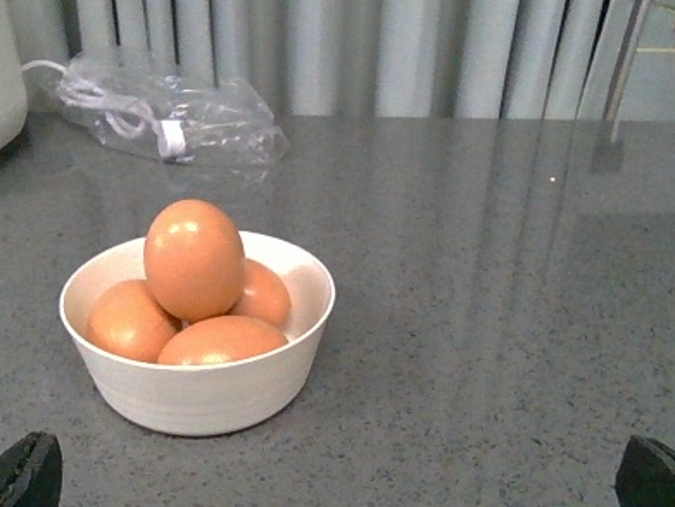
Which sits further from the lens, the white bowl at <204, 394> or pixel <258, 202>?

pixel <258, 202>

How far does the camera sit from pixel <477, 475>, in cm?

26.7 centimetres

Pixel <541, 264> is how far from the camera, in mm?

434 millimetres

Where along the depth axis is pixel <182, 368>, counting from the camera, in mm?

241 millimetres

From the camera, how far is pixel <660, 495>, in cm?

9.3 centimetres

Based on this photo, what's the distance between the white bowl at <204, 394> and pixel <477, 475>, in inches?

4.3 inches

